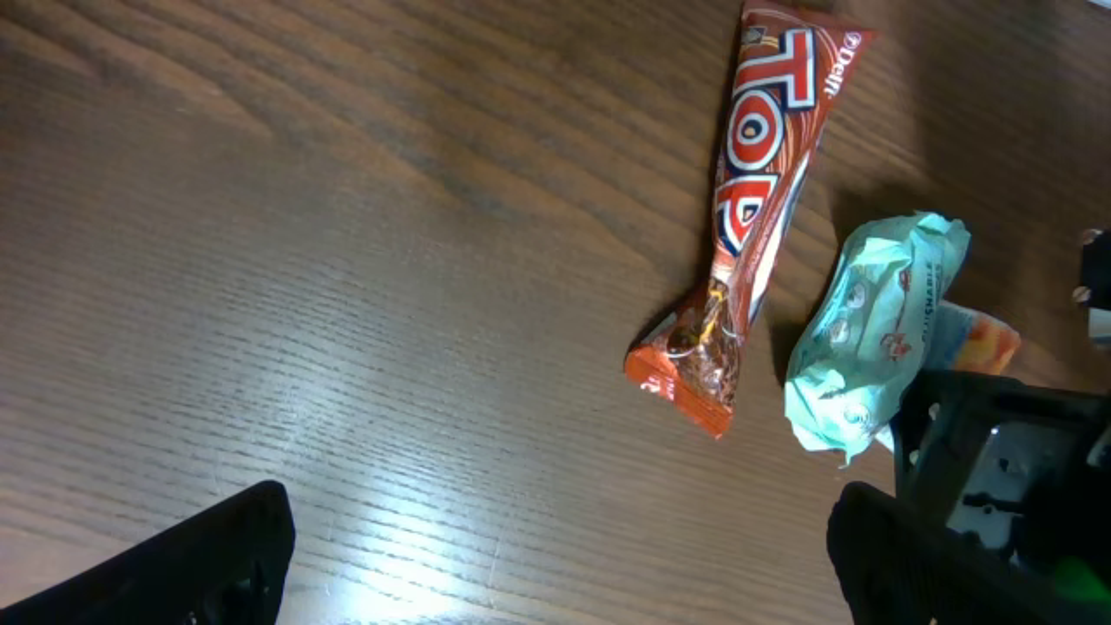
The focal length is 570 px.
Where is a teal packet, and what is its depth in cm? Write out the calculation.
Pixel: (858, 355)
Edge pixels: (814, 448), (926, 214)
Apparent size = sqrt((926 - 814)**2 + (448 - 214)**2) = 259 px
Actual size ~ 11.1 cm
Distance = focal length * actual size / apparent size = 570 * 11.1 / 259 = 24.4 cm
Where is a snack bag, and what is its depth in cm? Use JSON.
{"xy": [801, 49], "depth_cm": 21.4}
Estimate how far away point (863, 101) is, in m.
0.25
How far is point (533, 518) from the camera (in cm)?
26.6
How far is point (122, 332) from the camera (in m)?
0.22
